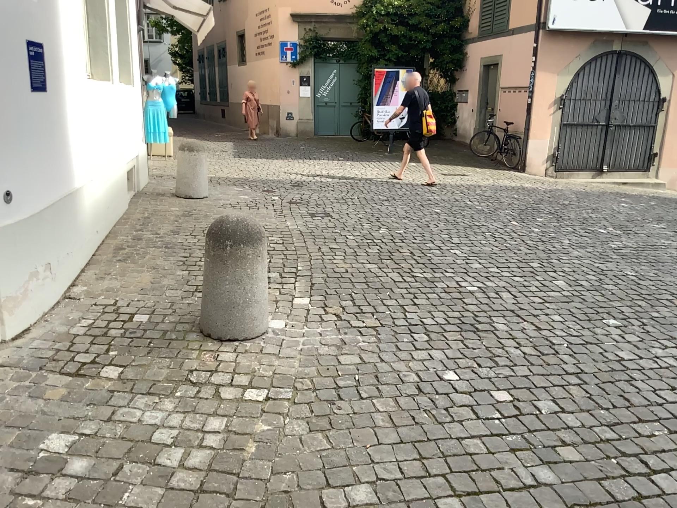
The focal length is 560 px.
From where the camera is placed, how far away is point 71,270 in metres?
3.72

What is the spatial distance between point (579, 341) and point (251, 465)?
7.38 ft

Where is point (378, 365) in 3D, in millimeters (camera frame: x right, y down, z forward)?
(237, 581, 2951)

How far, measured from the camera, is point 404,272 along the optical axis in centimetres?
451

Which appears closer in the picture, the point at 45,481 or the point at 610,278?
the point at 45,481

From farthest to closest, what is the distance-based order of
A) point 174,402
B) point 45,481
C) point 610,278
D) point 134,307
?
point 610,278
point 134,307
point 174,402
point 45,481

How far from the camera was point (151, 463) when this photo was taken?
2.11 m

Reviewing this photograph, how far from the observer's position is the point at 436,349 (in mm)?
3186

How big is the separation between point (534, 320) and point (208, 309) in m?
2.11

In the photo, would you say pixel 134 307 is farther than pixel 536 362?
Yes

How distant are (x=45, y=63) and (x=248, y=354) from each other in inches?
84.3

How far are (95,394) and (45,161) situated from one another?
5.03 ft

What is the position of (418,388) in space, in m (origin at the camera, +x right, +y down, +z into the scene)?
(0.41, 0.66, 2.74)

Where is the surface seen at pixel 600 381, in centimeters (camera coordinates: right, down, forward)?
(141, 67, 296)

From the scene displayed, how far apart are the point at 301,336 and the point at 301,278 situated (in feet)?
3.42

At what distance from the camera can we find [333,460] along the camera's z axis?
7.17 ft

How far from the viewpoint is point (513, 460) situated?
2270 millimetres

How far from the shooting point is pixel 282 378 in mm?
2764

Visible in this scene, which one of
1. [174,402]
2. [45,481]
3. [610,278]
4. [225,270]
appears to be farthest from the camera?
[610,278]

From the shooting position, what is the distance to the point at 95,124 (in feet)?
15.3

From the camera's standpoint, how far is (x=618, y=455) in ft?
7.72

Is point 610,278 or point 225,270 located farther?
point 610,278

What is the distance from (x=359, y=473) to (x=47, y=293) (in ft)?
7.18
